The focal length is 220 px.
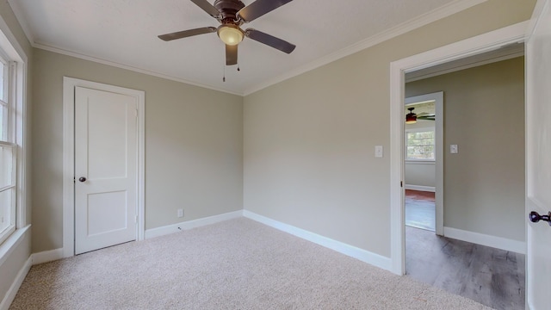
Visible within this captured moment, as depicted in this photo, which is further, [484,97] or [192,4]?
[484,97]

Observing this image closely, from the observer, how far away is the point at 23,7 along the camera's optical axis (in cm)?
183

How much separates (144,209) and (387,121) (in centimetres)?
329

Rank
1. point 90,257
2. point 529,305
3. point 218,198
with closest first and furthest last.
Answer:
1. point 529,305
2. point 90,257
3. point 218,198

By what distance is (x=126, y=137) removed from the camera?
2.97 metres

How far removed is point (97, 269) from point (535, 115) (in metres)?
3.77

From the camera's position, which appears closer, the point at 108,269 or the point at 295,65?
the point at 108,269

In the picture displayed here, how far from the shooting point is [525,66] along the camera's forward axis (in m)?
1.53

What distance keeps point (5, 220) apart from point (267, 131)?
9.99 feet

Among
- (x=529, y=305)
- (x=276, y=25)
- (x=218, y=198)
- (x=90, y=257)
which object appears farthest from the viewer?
(x=218, y=198)

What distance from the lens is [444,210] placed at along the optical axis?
10.7ft

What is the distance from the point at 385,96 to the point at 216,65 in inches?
83.6

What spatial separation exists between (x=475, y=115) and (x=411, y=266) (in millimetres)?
2194

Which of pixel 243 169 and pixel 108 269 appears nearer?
pixel 108 269

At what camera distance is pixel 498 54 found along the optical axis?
9.02ft

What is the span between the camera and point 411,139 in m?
7.56

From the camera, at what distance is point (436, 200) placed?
331cm

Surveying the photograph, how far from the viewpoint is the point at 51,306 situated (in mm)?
1743

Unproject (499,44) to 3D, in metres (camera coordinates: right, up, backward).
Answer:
(1.68, 0.83, -1.69)

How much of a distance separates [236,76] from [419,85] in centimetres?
289

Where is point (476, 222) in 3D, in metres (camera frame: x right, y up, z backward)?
(2.67, -0.90, -2.98)

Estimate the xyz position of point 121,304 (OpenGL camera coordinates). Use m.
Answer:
(-1.22, -1.18, -1.78)

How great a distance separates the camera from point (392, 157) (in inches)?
88.4
